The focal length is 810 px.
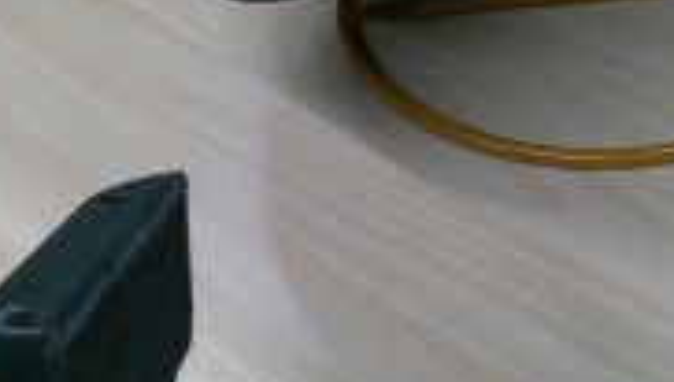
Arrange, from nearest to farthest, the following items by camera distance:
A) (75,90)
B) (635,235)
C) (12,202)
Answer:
(635,235) → (12,202) → (75,90)

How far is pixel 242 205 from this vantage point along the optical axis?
22.3 centimetres

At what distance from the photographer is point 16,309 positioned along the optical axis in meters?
0.070

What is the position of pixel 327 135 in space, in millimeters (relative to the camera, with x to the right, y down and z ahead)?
(-2, -17, 239)

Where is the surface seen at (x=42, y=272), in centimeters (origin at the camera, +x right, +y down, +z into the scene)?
(-2.7, 0.7, 7.6)

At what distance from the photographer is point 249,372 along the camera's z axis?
0.189 meters

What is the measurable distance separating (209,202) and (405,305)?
0.211 ft

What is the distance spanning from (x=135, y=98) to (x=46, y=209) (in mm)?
48

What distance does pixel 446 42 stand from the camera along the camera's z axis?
262 mm

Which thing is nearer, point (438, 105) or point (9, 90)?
point (438, 105)

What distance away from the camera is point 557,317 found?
0.623 feet

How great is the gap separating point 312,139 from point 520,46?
0.076 metres

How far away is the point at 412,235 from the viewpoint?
0.691 feet

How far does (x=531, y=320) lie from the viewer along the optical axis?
190mm

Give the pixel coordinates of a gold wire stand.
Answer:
(586, 27)

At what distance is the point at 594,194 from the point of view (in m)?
0.213

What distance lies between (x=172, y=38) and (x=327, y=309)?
12.6cm

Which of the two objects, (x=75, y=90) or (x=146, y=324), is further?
(x=75, y=90)
